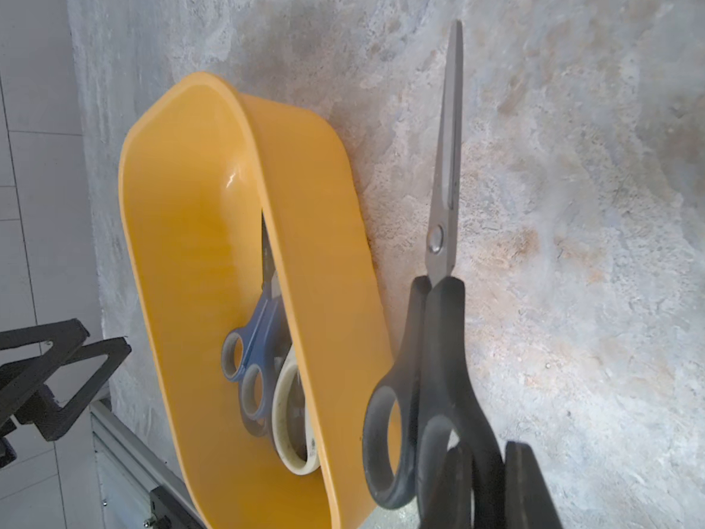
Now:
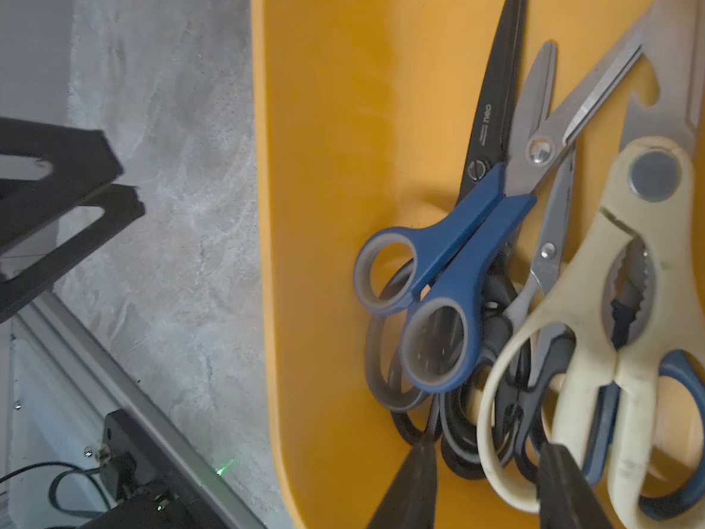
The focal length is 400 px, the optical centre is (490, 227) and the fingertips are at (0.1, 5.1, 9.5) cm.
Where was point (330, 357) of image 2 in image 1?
[215, 412]
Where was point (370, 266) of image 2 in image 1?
[231, 354]
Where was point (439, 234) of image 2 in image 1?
[247, 328]
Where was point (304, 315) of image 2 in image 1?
[192, 391]
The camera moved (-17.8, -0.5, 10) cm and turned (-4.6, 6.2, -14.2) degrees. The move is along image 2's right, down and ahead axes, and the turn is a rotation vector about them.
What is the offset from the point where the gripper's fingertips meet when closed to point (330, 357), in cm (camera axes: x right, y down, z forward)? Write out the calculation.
Match in image 1: (215, 412)
Lens distortion: small
With the camera's turn undone = (215, 412) rotated by (4.6, -6.2, 14.2) degrees = (118, 307)
Shift in x = 118 - 330 = -212 px
Pixels from centre = 118 - 490 = -372 px
Depth = (focal length · move right - pixels from centre · move ahead) / shift = (400 · (-17.8) - (-372) · 10) / (-212) = (-7120 - (-3720)) / (-212) = -3400 / (-212) = 16.0 cm
Right of the camera ≈ -6.4 cm
Down from the camera ≈ 4.8 cm
From the fingertips = (right, down, depth) - fingertips = (-6.4, 4.8, 16.0) - (0.1, 5.1, 9.5) = (-6.5, -0.3, 6.5) cm
Between the fingers? no
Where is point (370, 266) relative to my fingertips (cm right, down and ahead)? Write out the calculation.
Match in image 1: (231, 354)
Lens distortion: small
With the camera's turn undone = (231, 354) rotated by (4.6, -6.2, 14.2) degrees = (148, 252)
Shift in x = 148 - 370 = -222 px
Pixels from centre = 148 - 490 = -342 px
Depth = (focal length · move right - pixels from centre · move ahead) / shift = (400 · (-17.8) - (-342) · 10) / (-222) = (-7120 - (-3420)) / (-222) = -3700 / (-222) = 16.7 cm
Right of the camera = (x - centre x) · depth / focal length = (370 - 490) · 16.7 / 400 = -5.0 cm
Down from the camera = (y - centre y) · depth / focal length = (266 - 227) · 16.7 / 400 = 1.6 cm
From the fingertips = (right, down, depth) - fingertips = (-5.0, 1.6, 16.7) - (0.1, 5.1, 9.5) = (-5.1, -3.5, 7.2) cm
Between the fingers? no
